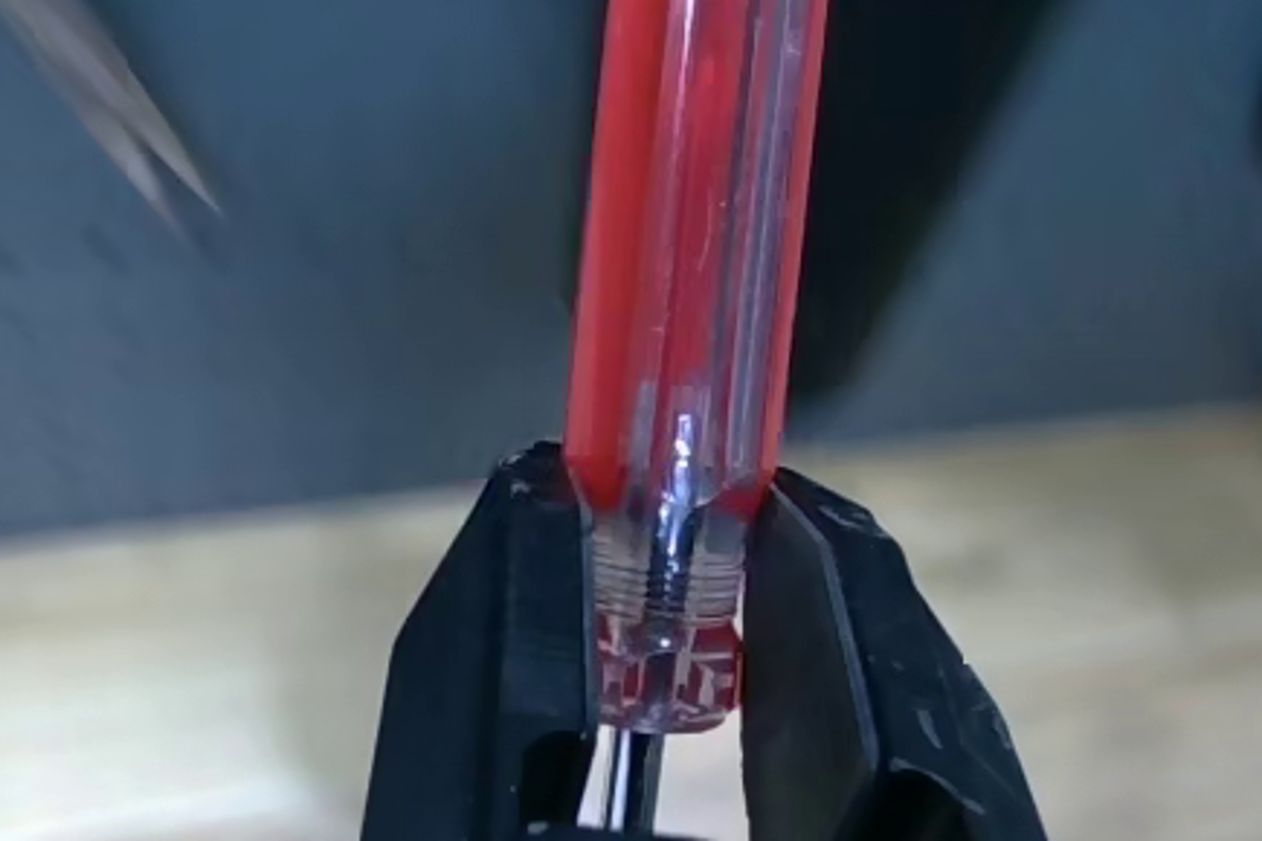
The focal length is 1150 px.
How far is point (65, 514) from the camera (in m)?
0.333
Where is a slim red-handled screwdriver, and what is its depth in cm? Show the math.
Position in the image: (694, 233)
Edge pixels: (579, 290), (793, 313)
Span in pixels = sqrt((793 - 579)^2 + (313 - 290)^2) = 215 px
Physical span ≈ 2.3 cm
Depth = focal length * physical span / span in pixels = 1150 * 2.3 / 215 = 12.3 cm
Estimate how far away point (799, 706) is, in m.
0.101
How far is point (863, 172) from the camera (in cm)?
31.6
